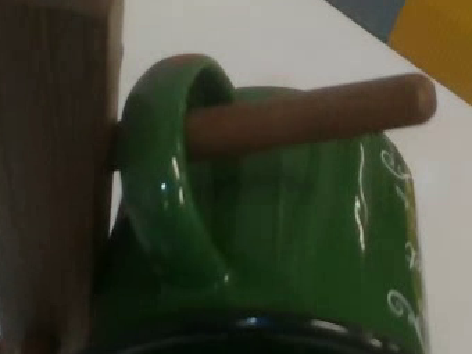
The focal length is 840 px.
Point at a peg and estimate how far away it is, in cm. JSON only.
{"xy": [308, 111], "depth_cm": 14.8}
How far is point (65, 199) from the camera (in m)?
0.156
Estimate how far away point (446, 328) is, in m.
0.481
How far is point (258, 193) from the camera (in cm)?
17.4
